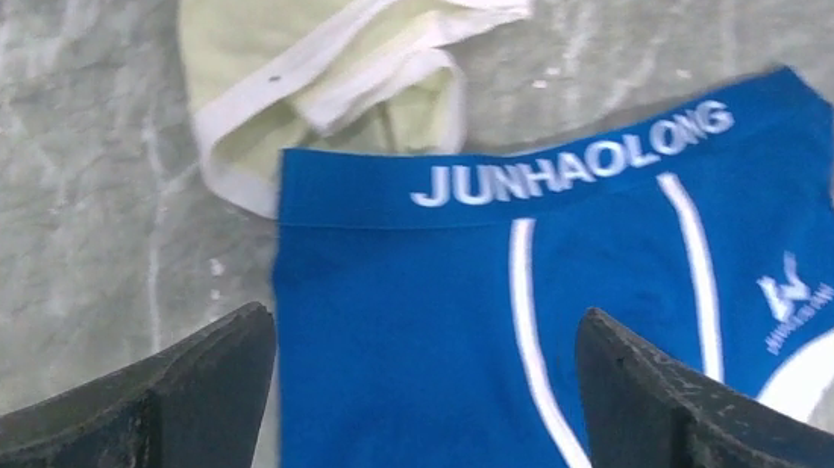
lateral correction for the underwear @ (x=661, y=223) = Right.
fingertip plane to the underwear = 5.3 in.
